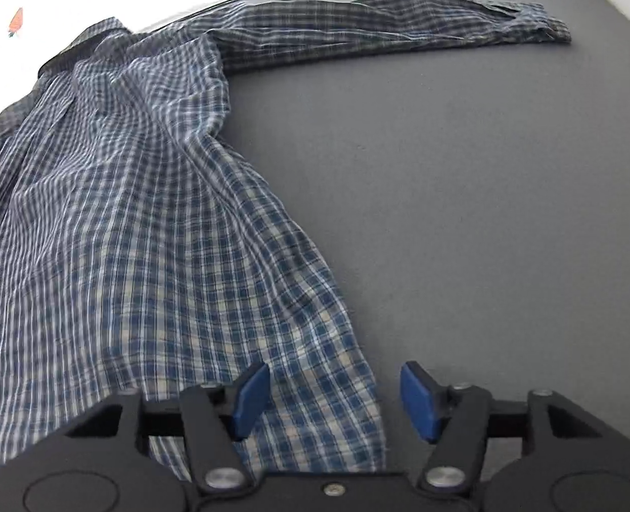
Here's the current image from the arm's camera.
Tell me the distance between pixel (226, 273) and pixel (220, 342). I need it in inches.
1.6 inches
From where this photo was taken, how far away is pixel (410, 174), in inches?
9.0 inches
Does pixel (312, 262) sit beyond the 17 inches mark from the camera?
no
